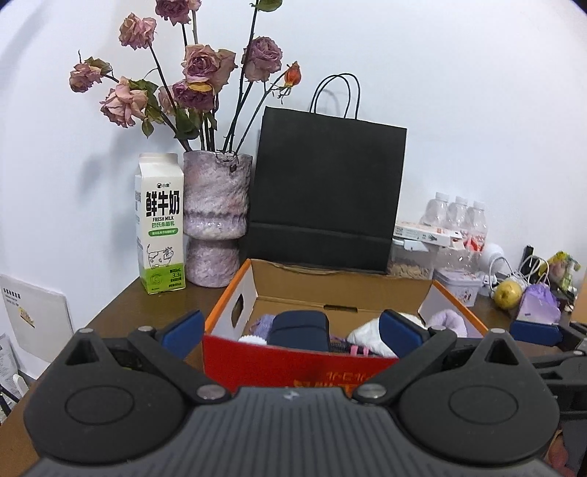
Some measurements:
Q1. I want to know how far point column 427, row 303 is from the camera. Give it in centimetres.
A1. About 43.0 cm.

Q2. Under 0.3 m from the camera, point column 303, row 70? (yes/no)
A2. No.

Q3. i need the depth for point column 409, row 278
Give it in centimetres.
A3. About 43.4 cm.

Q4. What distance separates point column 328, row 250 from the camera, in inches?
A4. About 18.5 in.

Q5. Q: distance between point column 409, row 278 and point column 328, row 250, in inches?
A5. About 5.9 in.

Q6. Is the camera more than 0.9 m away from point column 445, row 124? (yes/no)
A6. No.

